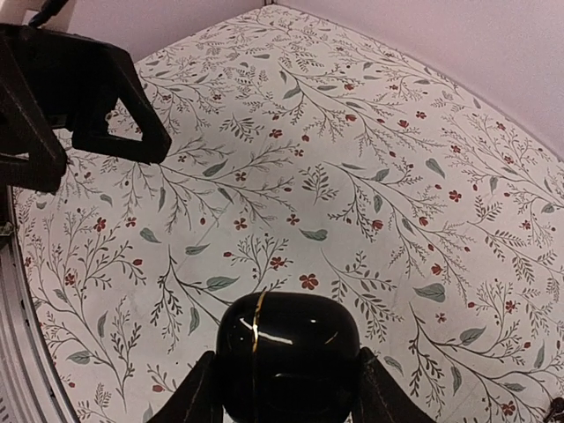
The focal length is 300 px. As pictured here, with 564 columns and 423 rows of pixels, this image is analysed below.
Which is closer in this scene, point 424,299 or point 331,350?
point 331,350

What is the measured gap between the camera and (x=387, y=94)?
41.5 centimetres

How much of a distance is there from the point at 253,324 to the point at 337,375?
0.030m

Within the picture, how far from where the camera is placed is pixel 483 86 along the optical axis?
0.414 m

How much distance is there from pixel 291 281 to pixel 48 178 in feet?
0.749

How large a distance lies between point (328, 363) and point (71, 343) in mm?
304

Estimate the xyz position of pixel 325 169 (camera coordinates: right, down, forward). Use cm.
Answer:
(4.9, -4.6, 34.2)

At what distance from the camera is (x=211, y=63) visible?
491mm

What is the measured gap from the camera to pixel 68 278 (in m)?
0.282

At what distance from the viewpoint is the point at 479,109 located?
15.64 inches

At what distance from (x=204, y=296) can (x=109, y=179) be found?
0.714ft

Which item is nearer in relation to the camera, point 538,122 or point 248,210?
point 248,210

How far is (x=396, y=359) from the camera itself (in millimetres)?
229

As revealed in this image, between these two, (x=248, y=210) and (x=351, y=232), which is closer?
(x=351, y=232)

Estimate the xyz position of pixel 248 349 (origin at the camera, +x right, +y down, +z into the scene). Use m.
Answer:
(-0.010, 0.040, 0.080)

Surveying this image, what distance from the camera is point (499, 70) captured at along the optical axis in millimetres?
373

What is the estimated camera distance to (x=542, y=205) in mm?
299
